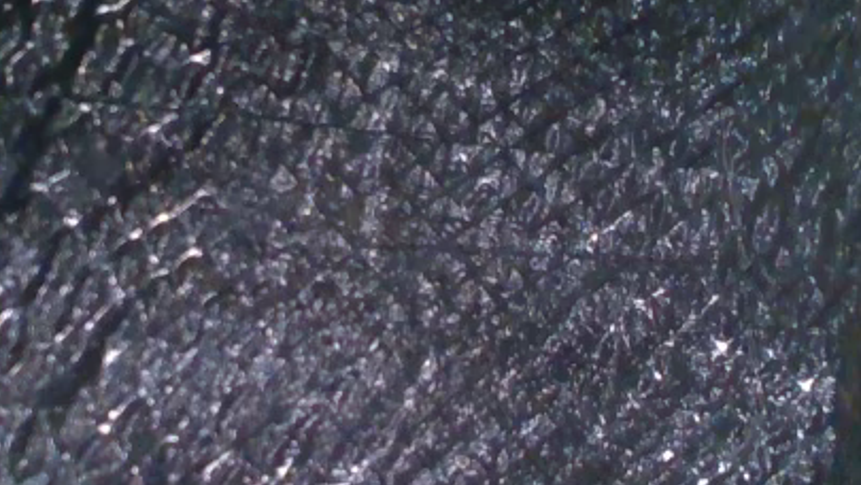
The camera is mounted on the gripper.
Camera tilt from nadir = 28 degrees
